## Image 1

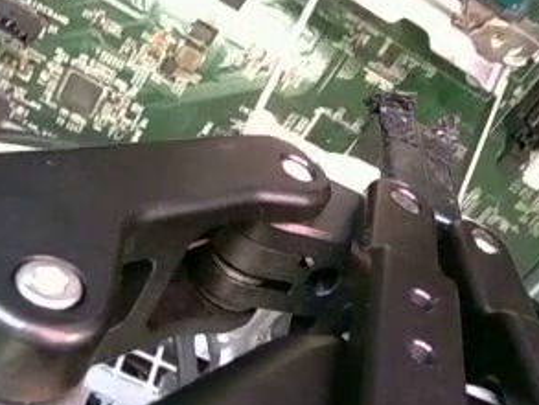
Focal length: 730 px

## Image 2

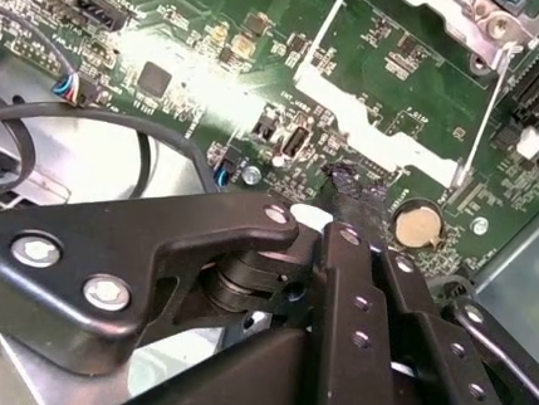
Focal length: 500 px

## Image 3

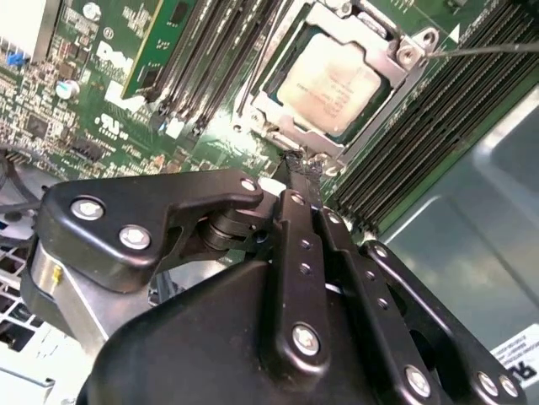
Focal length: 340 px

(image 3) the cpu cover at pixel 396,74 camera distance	16.8 centimeters
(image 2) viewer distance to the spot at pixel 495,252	21.6 centimeters
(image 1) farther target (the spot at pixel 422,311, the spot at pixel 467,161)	the spot at pixel 467,161
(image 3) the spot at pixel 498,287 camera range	13.9 centimeters
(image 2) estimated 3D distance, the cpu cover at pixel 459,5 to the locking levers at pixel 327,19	4.5 centimeters
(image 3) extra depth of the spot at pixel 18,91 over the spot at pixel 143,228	11.6 centimeters
